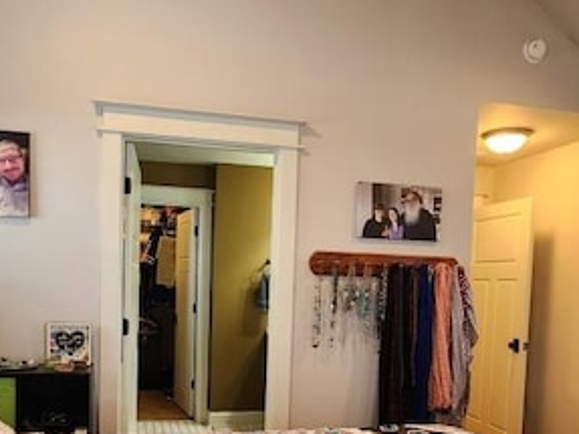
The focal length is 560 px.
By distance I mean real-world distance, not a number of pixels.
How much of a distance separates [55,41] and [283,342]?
1.86 metres

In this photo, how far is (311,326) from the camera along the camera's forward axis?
3022mm

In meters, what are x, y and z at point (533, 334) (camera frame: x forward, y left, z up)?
(4.20, -1.79, -0.90)

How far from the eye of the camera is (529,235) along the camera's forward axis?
12.3 feet

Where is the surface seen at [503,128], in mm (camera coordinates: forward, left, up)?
(3823, -1331, 508)

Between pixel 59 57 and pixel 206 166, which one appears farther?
pixel 206 166

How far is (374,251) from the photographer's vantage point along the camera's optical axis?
10.4ft

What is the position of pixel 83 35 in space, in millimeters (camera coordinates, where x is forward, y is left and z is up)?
(2853, 1004, 841)

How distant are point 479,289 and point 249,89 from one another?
2278mm

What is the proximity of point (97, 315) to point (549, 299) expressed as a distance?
3.13 metres

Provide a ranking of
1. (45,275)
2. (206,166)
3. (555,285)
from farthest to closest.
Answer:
(206,166)
(555,285)
(45,275)

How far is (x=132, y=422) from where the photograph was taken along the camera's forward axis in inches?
113

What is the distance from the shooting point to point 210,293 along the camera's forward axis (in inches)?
180

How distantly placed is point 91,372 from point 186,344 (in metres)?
2.39

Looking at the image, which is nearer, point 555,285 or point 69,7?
point 69,7

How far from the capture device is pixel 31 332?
2609mm

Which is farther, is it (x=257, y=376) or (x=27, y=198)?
(x=257, y=376)

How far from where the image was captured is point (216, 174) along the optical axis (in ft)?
15.5

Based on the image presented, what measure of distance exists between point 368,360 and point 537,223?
6.55 ft

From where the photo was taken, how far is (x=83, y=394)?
2.47 metres

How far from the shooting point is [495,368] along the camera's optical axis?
3.91 m

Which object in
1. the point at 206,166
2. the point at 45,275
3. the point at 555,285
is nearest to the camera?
the point at 45,275

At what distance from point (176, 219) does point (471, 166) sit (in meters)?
3.28
